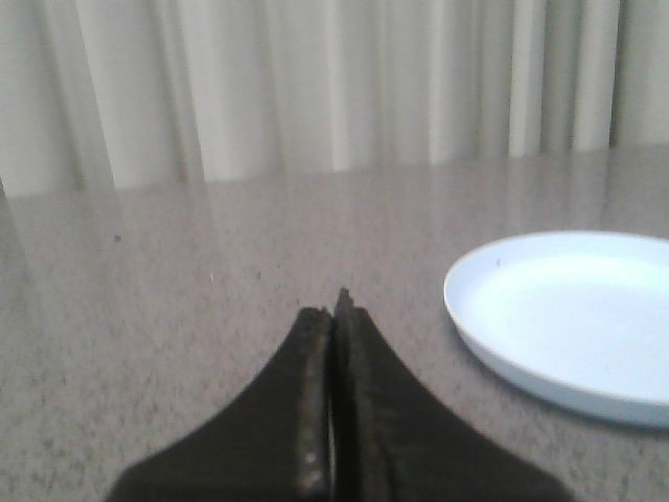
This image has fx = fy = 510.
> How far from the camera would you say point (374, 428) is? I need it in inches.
Around 2.8 inches.
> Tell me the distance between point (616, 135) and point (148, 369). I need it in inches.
Around 26.8 inches.
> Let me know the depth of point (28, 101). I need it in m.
Around 0.695 meters.
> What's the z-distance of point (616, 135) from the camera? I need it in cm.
Around 71.5 centimeters.
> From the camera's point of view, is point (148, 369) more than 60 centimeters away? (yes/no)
No.
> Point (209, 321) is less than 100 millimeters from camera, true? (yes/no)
No.
